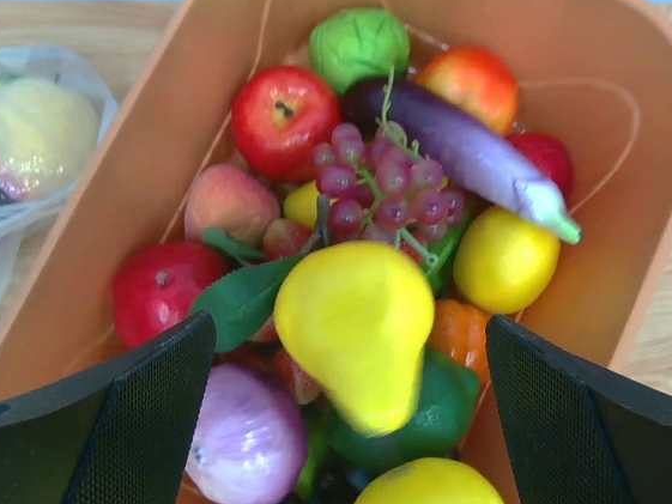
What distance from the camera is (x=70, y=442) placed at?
0.073 m

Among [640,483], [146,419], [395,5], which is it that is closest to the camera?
[640,483]

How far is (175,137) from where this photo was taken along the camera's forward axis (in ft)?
0.906

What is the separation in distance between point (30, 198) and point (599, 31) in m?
0.353

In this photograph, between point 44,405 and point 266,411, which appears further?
point 266,411

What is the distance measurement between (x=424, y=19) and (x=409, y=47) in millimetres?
21

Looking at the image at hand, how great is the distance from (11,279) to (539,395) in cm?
39.5

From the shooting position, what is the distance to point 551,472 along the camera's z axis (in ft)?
0.317

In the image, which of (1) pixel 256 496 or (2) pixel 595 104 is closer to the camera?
(1) pixel 256 496

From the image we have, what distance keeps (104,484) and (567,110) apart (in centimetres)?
34.0

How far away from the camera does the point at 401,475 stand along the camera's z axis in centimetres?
20.8

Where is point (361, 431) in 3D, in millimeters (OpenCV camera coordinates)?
(13, 94, 241)

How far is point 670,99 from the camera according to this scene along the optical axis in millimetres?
251

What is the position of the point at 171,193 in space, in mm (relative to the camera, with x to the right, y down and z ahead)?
(-104, -37, 302)

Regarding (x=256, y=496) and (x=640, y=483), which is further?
(x=256, y=496)

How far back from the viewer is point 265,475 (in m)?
0.231

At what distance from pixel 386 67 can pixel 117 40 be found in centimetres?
23.7

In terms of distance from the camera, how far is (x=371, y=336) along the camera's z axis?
0.649 feet

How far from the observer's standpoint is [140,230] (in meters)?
0.286

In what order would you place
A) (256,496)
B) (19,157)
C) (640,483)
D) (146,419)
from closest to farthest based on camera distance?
(640,483) < (146,419) < (256,496) < (19,157)

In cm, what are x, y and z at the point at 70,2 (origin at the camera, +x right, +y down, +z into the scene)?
(-22.3, -20.9, 40.0)

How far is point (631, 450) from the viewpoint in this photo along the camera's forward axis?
0.226 ft

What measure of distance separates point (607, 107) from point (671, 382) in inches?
10.28
